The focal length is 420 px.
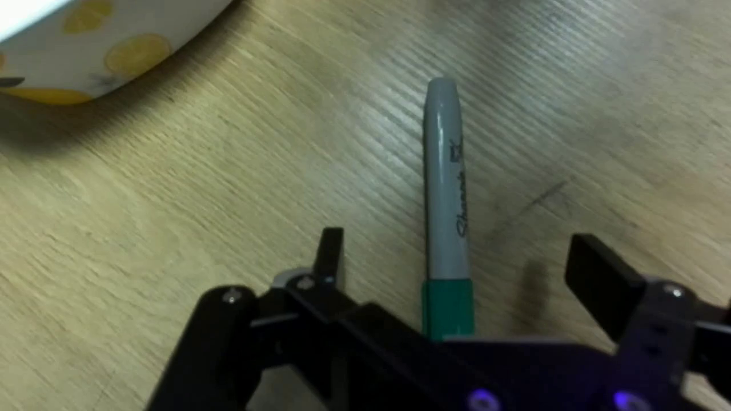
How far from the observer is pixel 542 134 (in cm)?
19.1

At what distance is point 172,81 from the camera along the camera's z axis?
20.5 centimetres

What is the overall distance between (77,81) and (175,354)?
5.99 inches

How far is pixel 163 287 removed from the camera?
19.5 centimetres

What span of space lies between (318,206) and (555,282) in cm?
11.1

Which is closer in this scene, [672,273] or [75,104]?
[672,273]

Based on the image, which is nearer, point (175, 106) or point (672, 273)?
point (672, 273)

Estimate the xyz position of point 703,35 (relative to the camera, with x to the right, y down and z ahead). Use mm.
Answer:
(153, -78, 191)

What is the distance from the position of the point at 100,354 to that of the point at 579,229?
225 millimetres

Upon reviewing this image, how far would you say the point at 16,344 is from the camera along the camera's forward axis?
0.647 ft

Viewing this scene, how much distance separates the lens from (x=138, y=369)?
7.57 inches

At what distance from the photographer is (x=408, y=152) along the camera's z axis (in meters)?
0.194

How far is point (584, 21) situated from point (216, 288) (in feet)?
0.645

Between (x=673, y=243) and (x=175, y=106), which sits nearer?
(x=673, y=243)

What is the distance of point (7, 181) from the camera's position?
0.675ft

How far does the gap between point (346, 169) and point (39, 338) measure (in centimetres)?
16.4

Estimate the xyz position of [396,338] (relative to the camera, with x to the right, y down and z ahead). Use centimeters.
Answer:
(0.6, 2.8, 8.8)

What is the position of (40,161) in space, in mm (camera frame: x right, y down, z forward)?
(-161, -22, 206)

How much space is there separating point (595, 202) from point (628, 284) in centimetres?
7.1

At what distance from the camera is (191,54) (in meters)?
0.206

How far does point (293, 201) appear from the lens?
0.195 meters
